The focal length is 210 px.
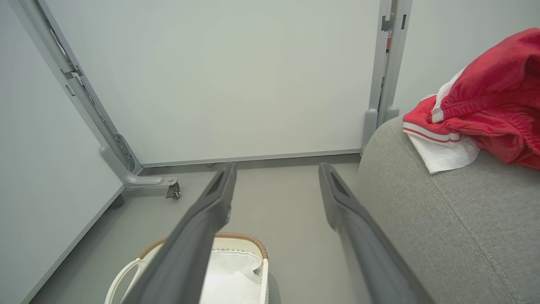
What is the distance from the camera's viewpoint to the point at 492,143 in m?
0.24

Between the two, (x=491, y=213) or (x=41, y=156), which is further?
(x=41, y=156)

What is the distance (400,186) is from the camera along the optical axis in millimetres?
321

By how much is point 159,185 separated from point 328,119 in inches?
26.38

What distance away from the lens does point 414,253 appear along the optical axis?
26.7 centimetres

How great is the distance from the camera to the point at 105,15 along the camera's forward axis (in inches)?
22.93

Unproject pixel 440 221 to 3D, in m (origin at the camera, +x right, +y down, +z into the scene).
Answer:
(0.207, 0.086, 0.245)

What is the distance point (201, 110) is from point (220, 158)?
211 mm

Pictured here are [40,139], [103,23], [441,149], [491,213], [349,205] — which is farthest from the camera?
[103,23]

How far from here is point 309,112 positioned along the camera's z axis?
708 mm

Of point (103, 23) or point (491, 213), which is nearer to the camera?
point (491, 213)

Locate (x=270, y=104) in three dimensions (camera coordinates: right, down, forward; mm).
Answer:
(2, -158, 702)

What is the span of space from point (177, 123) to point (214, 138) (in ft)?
0.48

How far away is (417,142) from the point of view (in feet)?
1.04

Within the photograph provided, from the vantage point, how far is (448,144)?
275 mm

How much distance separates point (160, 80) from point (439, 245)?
2.620ft

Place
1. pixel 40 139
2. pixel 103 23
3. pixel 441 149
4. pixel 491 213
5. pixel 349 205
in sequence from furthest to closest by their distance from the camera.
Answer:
pixel 103 23 > pixel 40 139 > pixel 441 149 > pixel 491 213 > pixel 349 205

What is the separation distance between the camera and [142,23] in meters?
0.59

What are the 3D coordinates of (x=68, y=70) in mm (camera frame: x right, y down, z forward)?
(-667, -265, 652)

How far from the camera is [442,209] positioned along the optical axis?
0.821 feet

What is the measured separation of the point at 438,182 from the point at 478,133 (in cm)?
7.6

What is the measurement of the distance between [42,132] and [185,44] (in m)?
0.46

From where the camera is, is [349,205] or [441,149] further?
[441,149]
